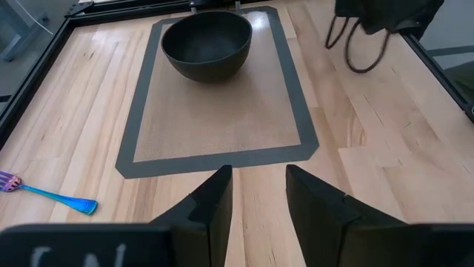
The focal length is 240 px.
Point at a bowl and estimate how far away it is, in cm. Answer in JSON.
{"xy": [207, 44], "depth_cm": 45.3}
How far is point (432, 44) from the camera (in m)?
1.619
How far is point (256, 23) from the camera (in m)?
0.530
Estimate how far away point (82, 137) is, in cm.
38.7
